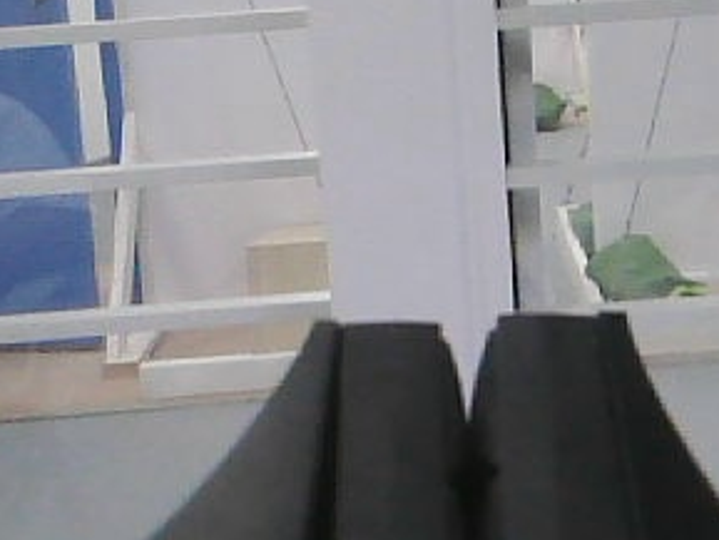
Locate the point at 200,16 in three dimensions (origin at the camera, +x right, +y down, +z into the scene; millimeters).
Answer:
(-72, -115, 561)

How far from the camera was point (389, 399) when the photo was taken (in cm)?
9.9

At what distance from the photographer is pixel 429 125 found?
1.565 feet

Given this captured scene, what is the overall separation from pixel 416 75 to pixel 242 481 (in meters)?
0.39

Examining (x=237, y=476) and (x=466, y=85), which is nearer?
(x=237, y=476)

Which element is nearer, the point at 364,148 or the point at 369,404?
the point at 369,404

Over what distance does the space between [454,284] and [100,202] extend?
19.1 centimetres

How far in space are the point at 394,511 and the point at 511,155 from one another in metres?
0.41

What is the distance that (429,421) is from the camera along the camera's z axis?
0.10 m

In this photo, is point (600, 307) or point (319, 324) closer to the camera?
point (319, 324)

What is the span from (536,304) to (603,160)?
2.84 inches

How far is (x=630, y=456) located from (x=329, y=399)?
0.080ft

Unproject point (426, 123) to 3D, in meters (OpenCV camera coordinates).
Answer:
(0.026, -0.056, 0.477)

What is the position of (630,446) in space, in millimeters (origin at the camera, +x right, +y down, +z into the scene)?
(20, 13, 91)

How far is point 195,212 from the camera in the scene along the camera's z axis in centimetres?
57.3

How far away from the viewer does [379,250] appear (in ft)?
1.62

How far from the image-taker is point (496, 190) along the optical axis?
48.1 centimetres

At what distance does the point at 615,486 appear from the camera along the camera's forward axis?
0.287 ft

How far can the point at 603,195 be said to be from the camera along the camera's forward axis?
56.0 centimetres

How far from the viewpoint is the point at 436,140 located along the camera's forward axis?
47.8cm
